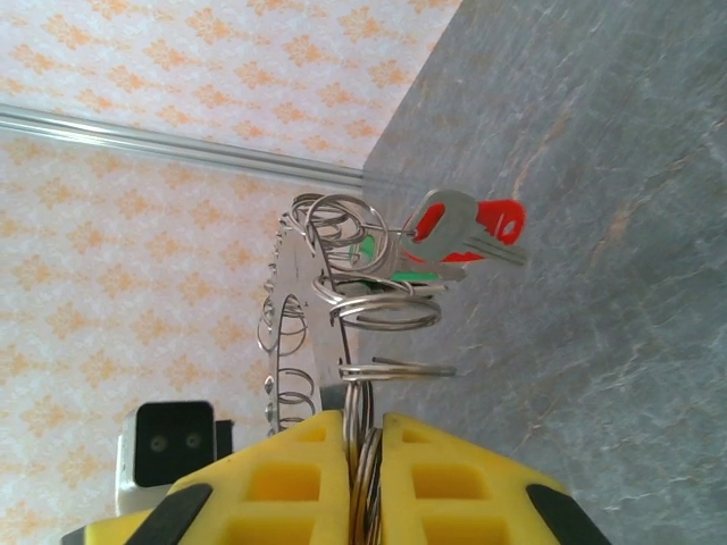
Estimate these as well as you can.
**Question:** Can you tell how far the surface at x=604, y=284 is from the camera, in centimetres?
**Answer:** 26.7 cm

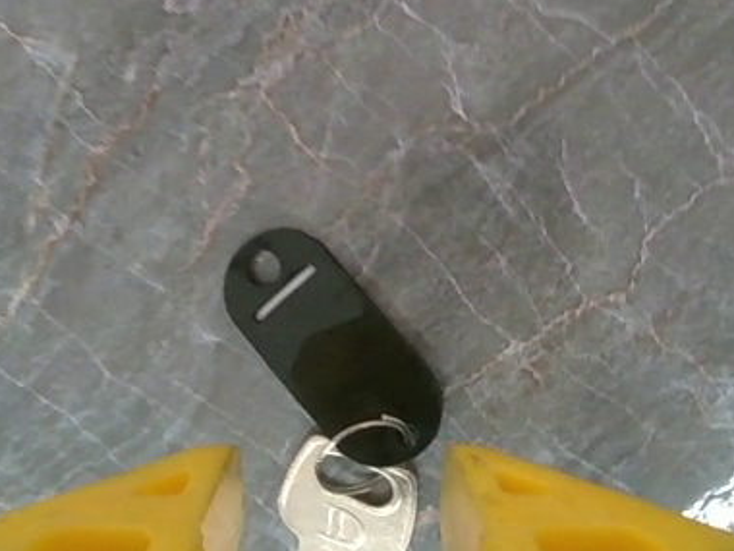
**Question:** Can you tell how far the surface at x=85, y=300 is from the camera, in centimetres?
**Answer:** 14.7 cm

